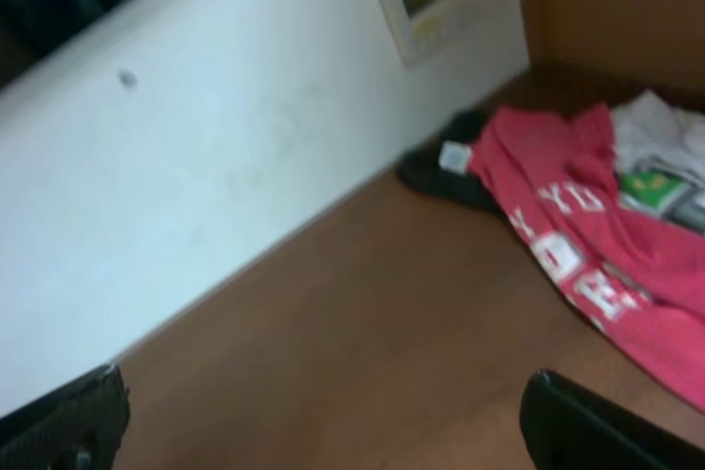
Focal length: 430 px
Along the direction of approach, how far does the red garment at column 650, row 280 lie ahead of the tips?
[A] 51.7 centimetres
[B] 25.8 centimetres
B
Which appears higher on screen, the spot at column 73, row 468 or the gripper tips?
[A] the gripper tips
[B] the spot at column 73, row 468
A
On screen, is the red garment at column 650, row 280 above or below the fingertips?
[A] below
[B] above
B
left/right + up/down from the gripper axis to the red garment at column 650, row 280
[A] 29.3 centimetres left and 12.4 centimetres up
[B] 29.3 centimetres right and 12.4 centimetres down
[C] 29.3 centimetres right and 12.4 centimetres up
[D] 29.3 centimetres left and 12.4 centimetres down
B
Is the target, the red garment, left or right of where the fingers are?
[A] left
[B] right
B
